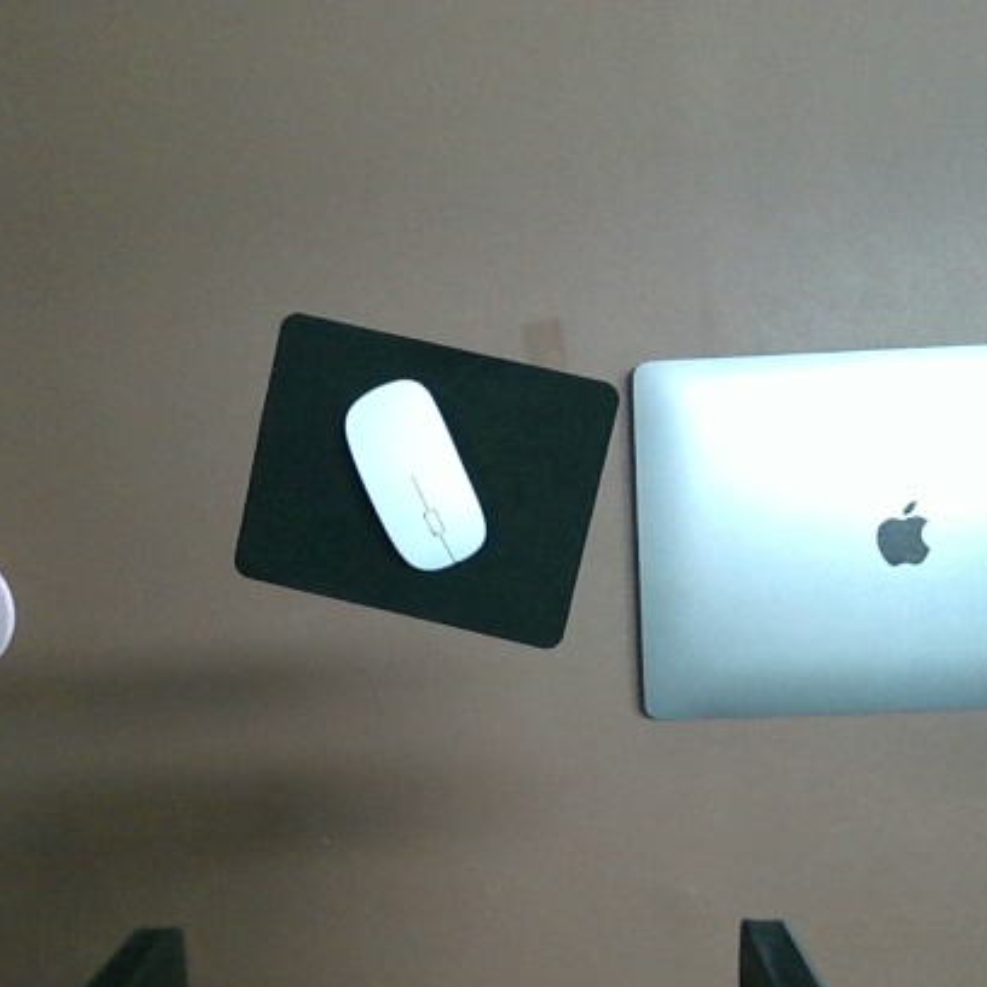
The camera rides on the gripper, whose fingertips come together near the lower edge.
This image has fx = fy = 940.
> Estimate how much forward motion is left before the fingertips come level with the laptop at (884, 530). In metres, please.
approx. 0.385 metres
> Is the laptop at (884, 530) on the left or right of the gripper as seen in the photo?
right
